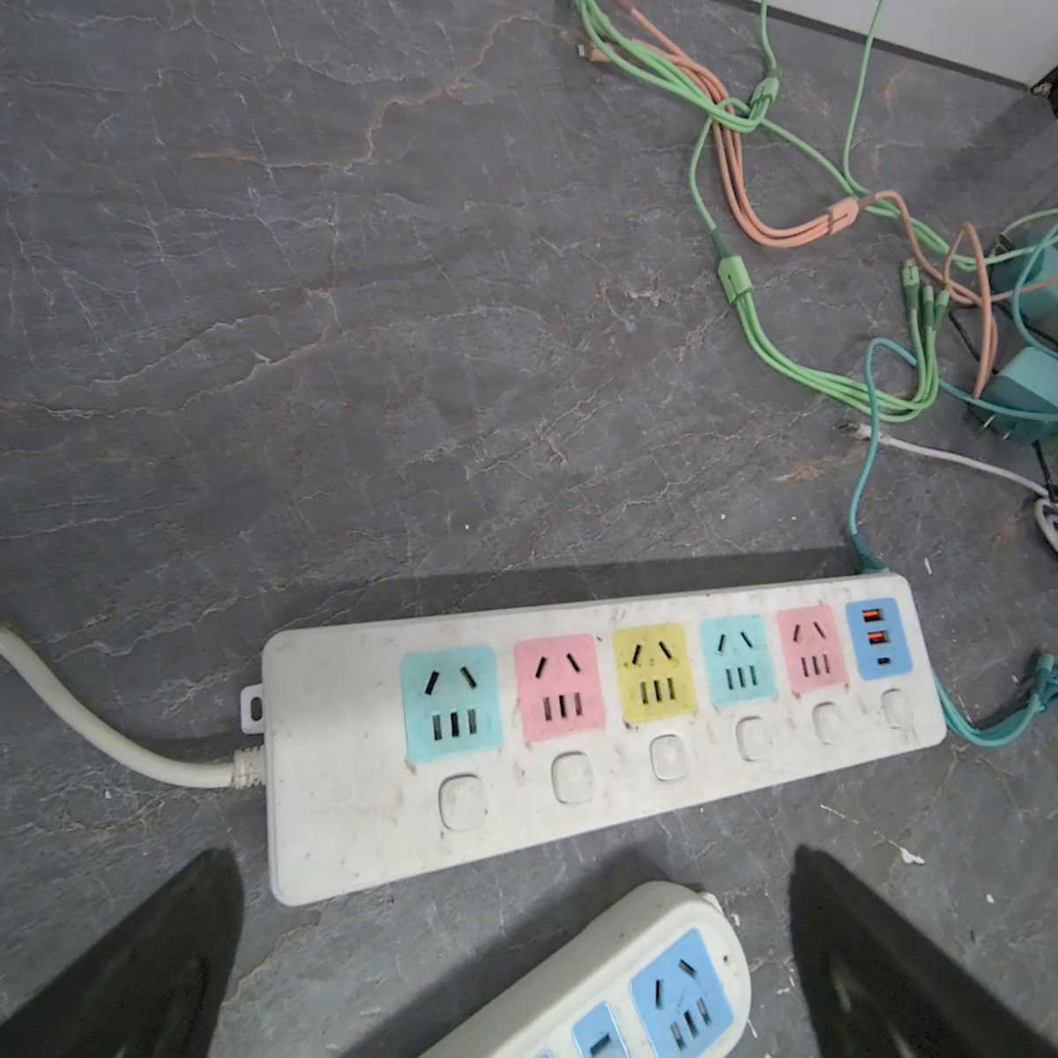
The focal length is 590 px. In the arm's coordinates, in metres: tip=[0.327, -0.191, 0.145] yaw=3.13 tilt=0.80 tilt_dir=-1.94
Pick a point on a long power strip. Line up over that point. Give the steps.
Long power strip: pixel (465, 736)
Where the gripper would land: (394, 796)
Offset right in the picture ≈ 0.024 m
Offset up in the picture ≈ 0.017 m
Picture right, in the arm's axes = (cos(yaw), sin(yaw)) = (cos(3.13), sin(3.13)) = (-1.000, 0.012)
Picture up, in the arm's axes = (-sin(yaw), cos(yaw)) = (-0.012, -1.000)
Move = offset right × picture right + offset up × picture up = 0.024 × (-1.000, 0.012) + 0.017 × (-0.012, -1.000) = (-0.024, -0.017) m
Target = tip + move = (0.327, -0.191) + (-0.024, -0.017) = (0.303, -0.208) m
Distance to move = √((-0.024)² + (-0.017)²) = 0.029 m
Lined up before the move (within 0.02 m)? 0.029 ≥ 0.02, so no
